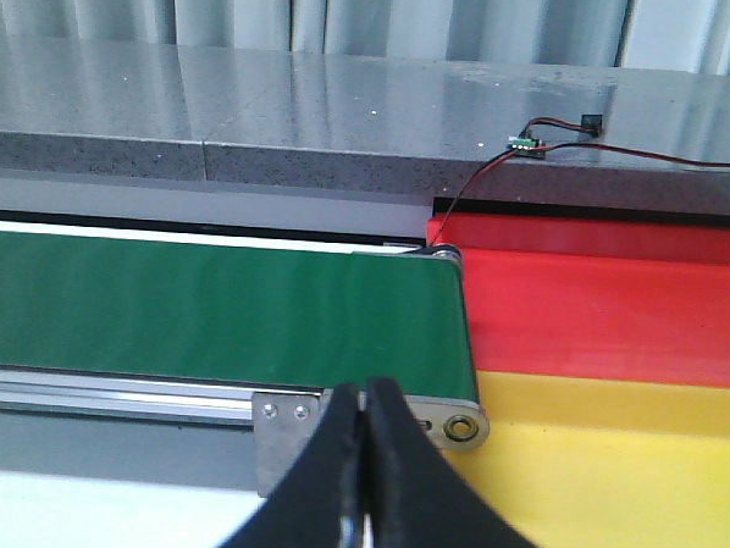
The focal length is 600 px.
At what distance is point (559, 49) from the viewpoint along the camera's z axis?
115.5 cm

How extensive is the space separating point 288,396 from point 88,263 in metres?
0.19

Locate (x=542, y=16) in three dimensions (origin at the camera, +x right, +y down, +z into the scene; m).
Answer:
(0.332, -0.482, 1.128)

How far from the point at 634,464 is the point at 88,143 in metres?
0.53

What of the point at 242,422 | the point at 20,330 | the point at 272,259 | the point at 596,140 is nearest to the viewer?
the point at 242,422

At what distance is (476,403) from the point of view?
28.8 centimetres

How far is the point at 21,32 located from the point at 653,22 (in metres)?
1.22

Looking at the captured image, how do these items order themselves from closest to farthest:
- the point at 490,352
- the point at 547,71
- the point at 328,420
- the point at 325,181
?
the point at 328,420 → the point at 490,352 → the point at 325,181 → the point at 547,71

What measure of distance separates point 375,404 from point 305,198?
502 mm

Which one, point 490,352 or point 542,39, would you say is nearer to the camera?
point 490,352

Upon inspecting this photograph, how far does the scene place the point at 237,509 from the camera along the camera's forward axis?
1.032 feet

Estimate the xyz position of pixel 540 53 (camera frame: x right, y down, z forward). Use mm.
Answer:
(336, -425, 1159)

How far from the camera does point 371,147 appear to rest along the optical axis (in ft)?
1.88

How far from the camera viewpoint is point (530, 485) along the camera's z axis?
0.33 metres

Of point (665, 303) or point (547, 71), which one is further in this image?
point (547, 71)

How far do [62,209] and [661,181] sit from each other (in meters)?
0.58

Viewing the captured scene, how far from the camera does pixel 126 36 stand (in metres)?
1.21

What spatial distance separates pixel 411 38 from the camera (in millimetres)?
1154

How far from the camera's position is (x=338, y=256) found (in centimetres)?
41.8

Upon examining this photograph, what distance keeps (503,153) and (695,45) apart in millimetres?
785

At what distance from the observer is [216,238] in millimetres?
596

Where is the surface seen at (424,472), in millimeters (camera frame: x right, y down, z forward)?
(8, 27, 81)

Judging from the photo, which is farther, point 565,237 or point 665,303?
point 565,237
